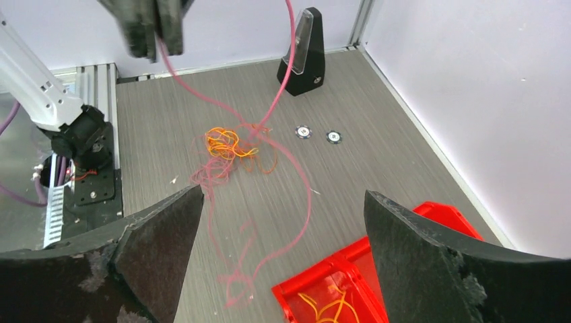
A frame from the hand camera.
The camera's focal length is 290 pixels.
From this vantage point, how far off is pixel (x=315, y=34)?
0.658 m
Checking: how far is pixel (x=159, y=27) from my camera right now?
0.091 m
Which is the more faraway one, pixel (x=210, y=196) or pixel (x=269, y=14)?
pixel (x=269, y=14)
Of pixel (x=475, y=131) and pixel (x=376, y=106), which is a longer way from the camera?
pixel (x=376, y=106)
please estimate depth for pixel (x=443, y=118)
0.703 m
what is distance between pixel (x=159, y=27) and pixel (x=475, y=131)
0.705 m
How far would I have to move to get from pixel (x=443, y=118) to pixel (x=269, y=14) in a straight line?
0.531 m
